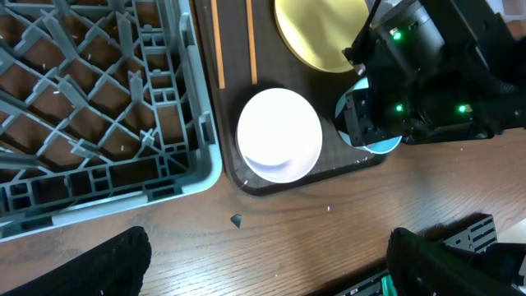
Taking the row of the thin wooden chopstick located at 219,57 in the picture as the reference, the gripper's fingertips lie below it.
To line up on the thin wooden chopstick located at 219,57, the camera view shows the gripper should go up.
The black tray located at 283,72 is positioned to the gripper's right.
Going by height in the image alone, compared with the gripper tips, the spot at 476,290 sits lower.
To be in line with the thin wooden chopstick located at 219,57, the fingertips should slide 6 cm left.
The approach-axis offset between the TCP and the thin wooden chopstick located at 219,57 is 30 cm.
